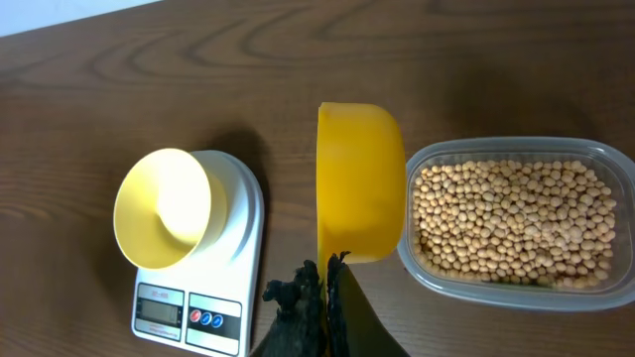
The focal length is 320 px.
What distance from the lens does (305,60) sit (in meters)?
0.398

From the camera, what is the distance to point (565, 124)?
11.57 inches

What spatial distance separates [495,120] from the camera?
314mm

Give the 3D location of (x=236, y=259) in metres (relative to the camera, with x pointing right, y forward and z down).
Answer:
(-0.082, 0.341, 0.088)

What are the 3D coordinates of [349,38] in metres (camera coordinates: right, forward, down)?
(0.043, 0.386, -0.167)

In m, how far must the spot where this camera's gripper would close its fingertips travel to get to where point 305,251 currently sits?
0.255

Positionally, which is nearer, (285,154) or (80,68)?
(285,154)

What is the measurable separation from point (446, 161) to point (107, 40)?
560mm

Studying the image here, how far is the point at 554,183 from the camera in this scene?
0.241m

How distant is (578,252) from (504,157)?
8.6 cm

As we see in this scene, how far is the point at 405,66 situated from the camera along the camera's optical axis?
1.167 ft

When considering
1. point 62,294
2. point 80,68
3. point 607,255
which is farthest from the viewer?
point 80,68

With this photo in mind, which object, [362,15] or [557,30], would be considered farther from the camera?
[362,15]

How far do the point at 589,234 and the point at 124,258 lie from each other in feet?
1.606

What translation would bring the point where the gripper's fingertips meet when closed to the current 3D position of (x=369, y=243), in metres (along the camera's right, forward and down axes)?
(0.018, 0.010, -0.013)

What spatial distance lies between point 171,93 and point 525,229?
1.472 ft

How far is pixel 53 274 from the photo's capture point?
45.1 cm

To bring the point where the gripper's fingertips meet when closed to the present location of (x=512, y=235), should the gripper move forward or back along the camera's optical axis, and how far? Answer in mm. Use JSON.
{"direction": "forward", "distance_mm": 142}

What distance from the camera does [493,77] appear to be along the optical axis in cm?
32.3

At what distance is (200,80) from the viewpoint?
442 mm

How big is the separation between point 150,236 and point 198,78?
224mm

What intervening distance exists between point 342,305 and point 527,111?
321mm

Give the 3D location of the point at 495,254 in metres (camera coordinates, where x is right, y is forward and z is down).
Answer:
(0.134, 0.237, 0.058)

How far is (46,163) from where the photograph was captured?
50.7 cm

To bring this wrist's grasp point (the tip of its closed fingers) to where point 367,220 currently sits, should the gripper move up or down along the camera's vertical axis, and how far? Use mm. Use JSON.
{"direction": "up", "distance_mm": 21}

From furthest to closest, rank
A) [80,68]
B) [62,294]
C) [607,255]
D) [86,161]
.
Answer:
[80,68], [86,161], [62,294], [607,255]

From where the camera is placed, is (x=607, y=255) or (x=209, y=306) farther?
(x=209, y=306)
